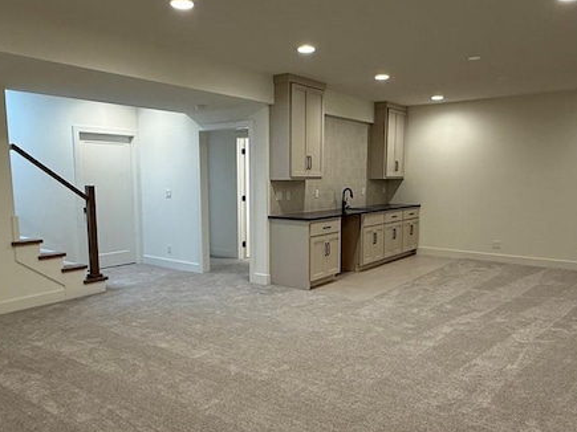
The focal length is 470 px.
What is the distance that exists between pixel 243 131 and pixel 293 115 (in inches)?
70.8

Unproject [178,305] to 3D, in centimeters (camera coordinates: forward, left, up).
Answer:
(492, 118, -96)

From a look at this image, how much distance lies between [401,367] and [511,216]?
5.04 metres

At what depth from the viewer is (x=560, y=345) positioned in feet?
12.3

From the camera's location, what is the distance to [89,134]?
676 centimetres

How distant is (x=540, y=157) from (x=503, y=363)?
4.75 metres

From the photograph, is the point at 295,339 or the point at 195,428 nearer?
the point at 195,428

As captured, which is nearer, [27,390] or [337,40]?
[27,390]

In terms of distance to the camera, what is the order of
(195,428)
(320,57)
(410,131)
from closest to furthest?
1. (195,428)
2. (320,57)
3. (410,131)

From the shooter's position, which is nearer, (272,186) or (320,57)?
(320,57)

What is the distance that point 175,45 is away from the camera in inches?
173

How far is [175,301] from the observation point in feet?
16.7

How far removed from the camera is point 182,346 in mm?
3684

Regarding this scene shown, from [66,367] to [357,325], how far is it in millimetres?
2435

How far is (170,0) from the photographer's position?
3.29 metres

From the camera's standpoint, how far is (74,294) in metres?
5.24

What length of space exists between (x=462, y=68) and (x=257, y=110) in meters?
2.44

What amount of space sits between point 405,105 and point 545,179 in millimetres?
2558

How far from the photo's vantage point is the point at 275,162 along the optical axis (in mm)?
6000

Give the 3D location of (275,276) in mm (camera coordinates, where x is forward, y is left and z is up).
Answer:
(5970, 175, -786)

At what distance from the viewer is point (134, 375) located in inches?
123

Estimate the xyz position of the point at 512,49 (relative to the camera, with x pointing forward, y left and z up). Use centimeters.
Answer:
(463, -215, 159)

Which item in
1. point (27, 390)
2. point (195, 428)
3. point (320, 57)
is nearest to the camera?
point (195, 428)
